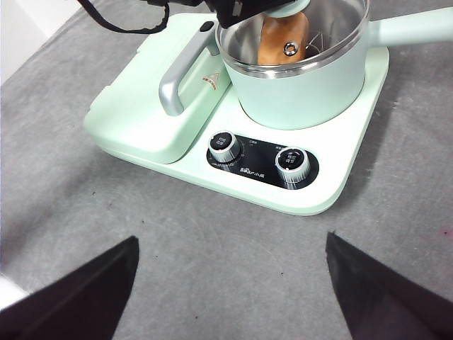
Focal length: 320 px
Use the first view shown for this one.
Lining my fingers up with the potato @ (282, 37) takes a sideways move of 2.0 in to the right.
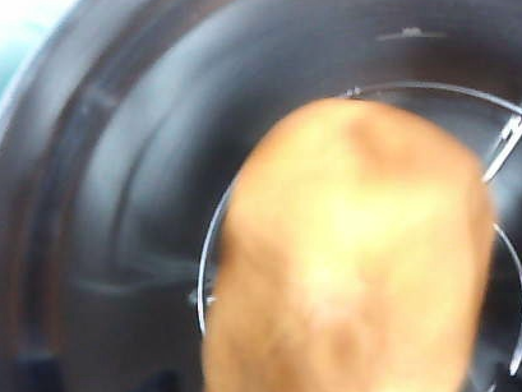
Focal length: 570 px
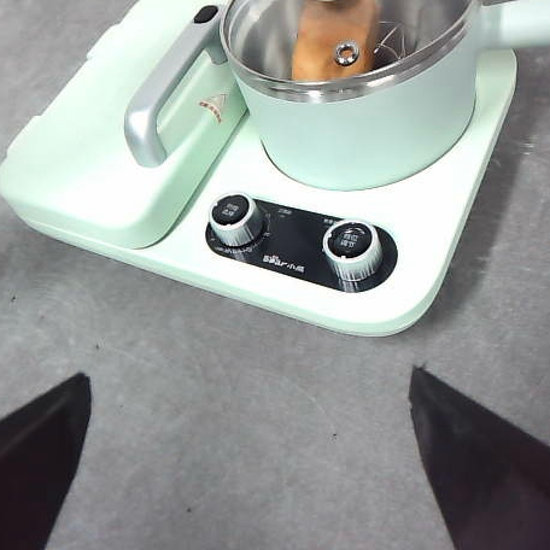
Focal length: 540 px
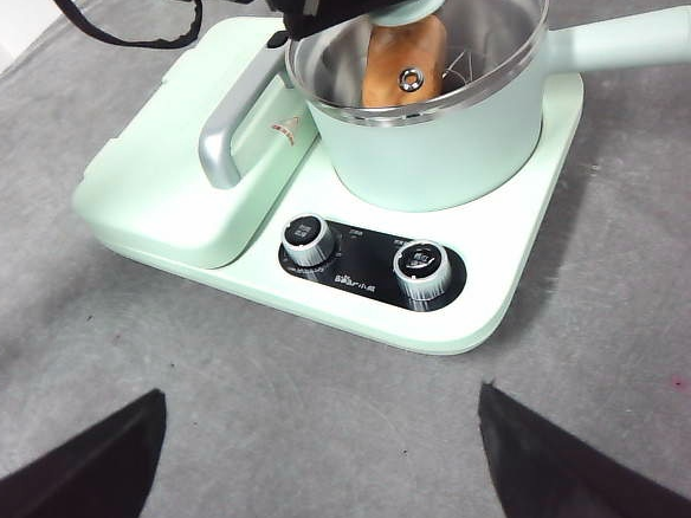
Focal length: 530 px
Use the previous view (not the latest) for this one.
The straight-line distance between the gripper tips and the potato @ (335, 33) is 10.6 in.
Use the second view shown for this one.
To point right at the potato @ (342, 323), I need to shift 0.0 in to the right and 1.0 in up.
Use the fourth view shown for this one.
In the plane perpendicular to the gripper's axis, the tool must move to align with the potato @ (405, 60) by 2.0 in to the right and 3.0 in up.
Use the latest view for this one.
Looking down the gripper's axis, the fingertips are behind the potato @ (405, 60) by 9.7 in.
